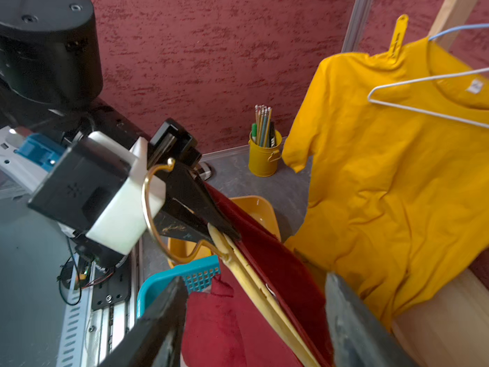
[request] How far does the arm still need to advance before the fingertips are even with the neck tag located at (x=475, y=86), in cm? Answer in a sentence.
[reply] The forward distance from the fingertips along the gripper's axis to the neck tag located at (x=475, y=86) is 27 cm.
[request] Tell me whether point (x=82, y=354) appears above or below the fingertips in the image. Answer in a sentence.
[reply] In the image, point (x=82, y=354) is below the fingertips.
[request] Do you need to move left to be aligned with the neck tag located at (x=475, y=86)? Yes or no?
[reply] No.
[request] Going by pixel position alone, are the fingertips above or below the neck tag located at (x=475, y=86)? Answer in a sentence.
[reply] In the image, the fingertips are below the neck tag located at (x=475, y=86).
